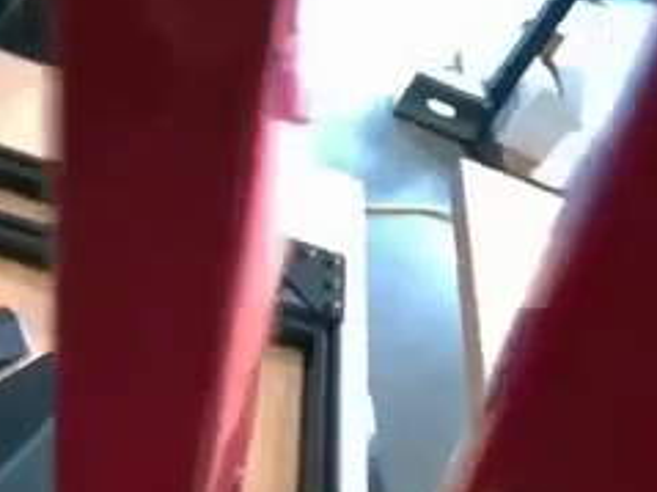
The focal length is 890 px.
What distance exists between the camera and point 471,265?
74.4 centimetres

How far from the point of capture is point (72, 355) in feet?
0.17

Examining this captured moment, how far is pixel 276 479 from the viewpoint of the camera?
50.1 centimetres

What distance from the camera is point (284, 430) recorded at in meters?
0.52

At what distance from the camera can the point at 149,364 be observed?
0.167 feet

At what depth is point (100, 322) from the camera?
0.05 metres

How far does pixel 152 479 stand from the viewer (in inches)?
2.19

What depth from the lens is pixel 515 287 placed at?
0.75 metres

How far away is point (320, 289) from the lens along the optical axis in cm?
58.4

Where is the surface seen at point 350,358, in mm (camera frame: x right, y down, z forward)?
(14, 70, 564)
